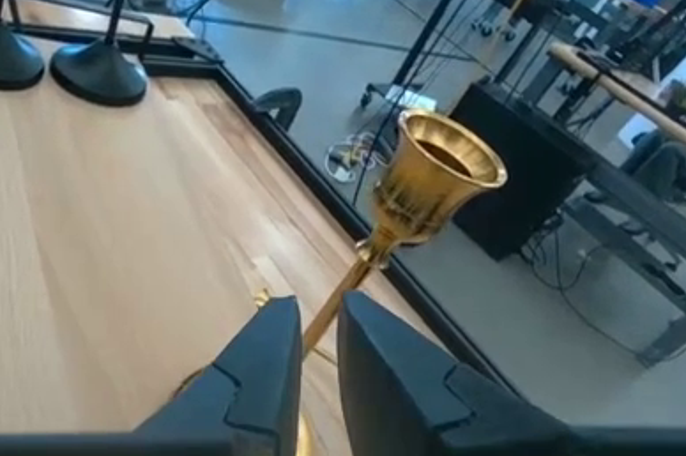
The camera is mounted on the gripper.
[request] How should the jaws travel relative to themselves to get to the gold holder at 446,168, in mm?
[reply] 36 millimeters to the right; 15 millimeters up; 50 millimeters forward
